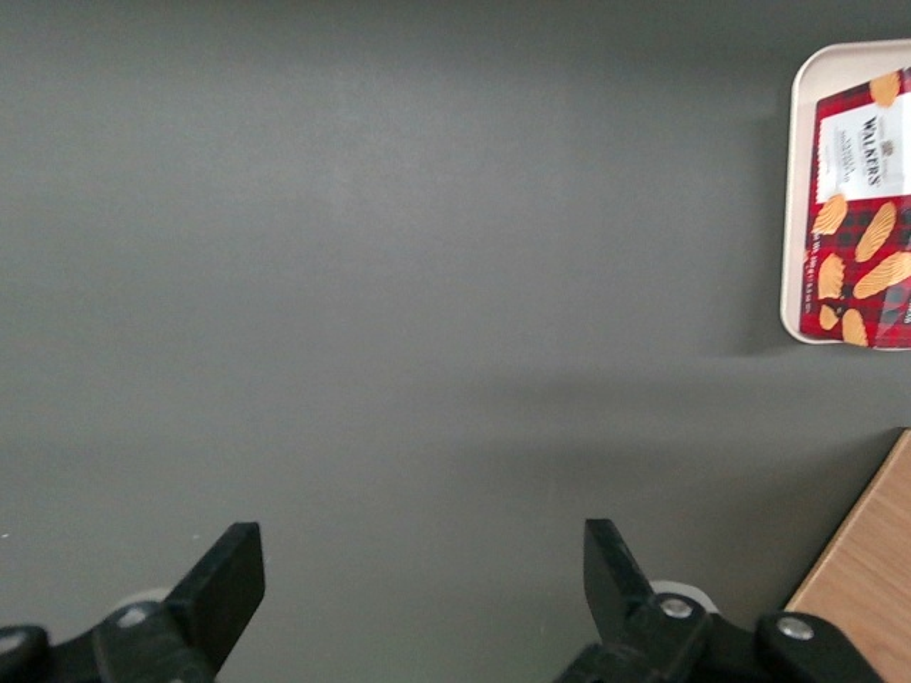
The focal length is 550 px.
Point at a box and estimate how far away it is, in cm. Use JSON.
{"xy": [861, 214], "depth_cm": 45.7}
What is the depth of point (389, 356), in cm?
55.4
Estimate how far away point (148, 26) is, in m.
0.51
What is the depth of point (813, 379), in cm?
54.4
